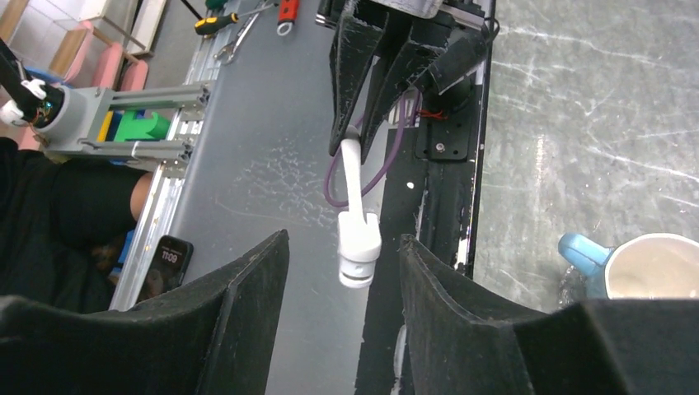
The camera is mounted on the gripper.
How far must the jaws travel forward to reach the level of the light blue mug @ column 646, row 269?
About 7.4 cm.
Left or right of the claw is the light blue mug @ column 646, row 269?
The light blue mug @ column 646, row 269? right.
